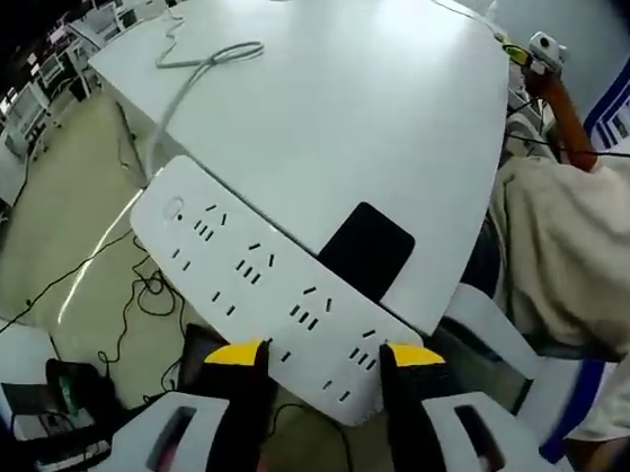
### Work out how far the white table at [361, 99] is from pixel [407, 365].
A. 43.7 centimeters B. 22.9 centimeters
B. 22.9 centimeters

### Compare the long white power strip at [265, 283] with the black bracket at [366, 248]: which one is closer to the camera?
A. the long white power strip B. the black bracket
A. the long white power strip

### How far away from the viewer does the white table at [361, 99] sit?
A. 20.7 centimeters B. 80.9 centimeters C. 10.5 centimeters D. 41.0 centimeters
A. 20.7 centimeters

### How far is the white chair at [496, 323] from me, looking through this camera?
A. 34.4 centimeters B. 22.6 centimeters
B. 22.6 centimeters

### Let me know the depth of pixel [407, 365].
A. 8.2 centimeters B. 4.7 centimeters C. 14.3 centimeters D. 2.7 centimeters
A. 8.2 centimeters

